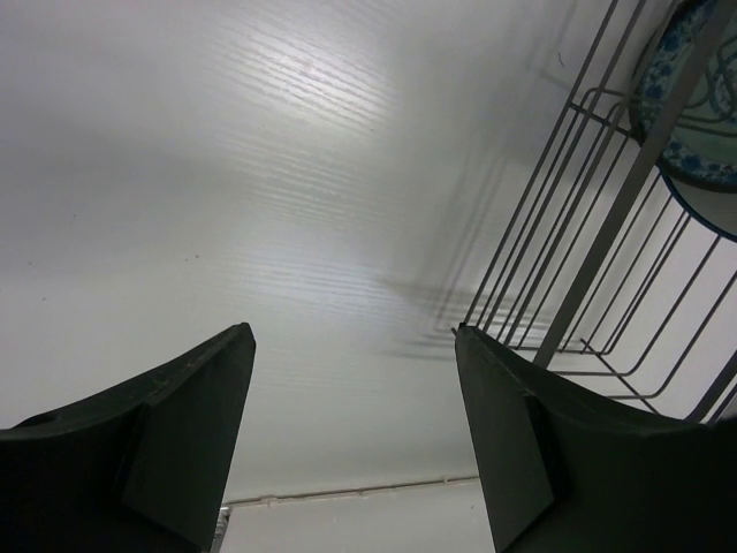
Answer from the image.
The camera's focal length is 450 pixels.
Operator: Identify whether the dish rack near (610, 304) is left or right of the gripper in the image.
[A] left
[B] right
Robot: [B]
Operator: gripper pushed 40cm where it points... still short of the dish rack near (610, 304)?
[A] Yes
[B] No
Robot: [B]
